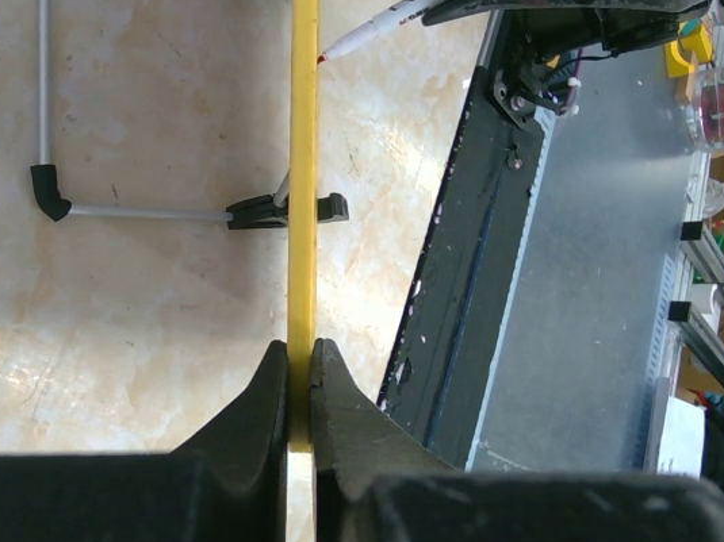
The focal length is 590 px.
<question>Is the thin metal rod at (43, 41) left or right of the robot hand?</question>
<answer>left</answer>
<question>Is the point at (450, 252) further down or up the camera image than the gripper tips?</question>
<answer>up</answer>
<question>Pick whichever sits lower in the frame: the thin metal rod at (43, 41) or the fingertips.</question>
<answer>the fingertips</answer>
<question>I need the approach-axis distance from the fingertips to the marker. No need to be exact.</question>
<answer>19cm</answer>
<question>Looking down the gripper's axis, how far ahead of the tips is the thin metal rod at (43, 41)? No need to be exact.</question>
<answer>17cm</answer>
